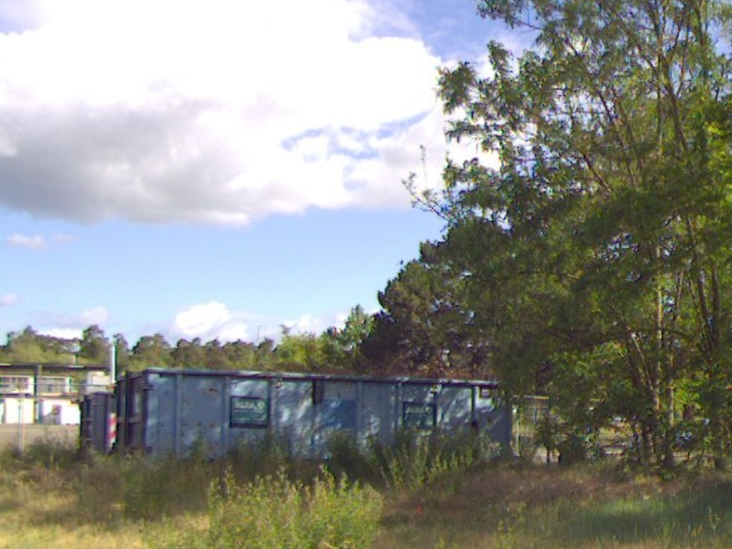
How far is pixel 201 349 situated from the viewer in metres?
20.0

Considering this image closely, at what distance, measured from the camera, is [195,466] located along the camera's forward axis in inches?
641

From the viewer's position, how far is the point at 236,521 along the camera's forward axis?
27.2ft

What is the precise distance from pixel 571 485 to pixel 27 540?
672 centimetres

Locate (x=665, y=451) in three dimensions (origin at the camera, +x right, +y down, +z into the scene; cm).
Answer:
(415, 236, 1452)

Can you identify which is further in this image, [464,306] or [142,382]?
[142,382]

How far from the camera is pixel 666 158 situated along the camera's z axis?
14.9 metres

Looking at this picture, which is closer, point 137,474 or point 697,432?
point 137,474

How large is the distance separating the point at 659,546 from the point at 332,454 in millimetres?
8063

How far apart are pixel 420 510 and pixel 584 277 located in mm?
3871

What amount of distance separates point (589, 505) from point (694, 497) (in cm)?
139

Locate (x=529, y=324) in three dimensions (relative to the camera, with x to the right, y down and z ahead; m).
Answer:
(2.35, 0.67, 15.45)

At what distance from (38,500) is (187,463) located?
2.38m

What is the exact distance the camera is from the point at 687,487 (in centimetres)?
1266

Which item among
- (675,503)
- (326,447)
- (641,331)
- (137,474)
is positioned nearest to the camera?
(675,503)

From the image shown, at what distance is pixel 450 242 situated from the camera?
16865mm

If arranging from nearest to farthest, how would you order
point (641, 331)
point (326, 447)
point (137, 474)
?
point (137, 474)
point (641, 331)
point (326, 447)

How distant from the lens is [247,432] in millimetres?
17856

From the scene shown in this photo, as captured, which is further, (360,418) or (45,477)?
(360,418)

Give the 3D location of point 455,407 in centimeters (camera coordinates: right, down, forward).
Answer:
(162, 231, 1961)

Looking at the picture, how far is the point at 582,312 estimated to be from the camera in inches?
604

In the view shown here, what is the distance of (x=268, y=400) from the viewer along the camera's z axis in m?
18.4

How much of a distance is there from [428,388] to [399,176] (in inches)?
155
